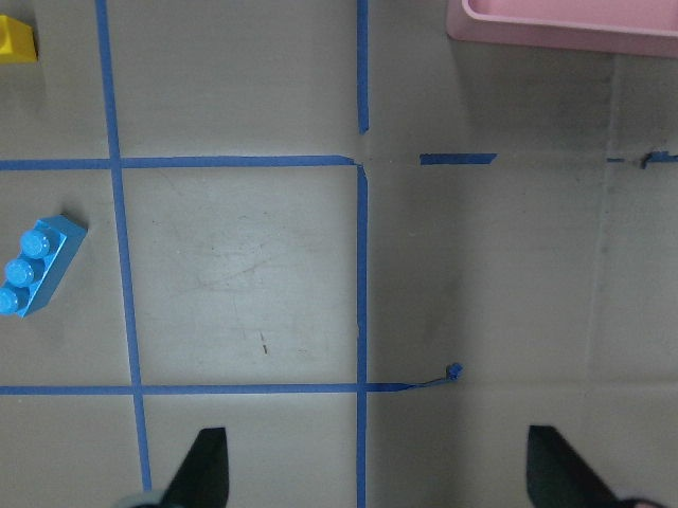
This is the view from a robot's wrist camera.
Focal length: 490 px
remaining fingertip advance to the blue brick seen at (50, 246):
297 mm
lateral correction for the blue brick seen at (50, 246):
left
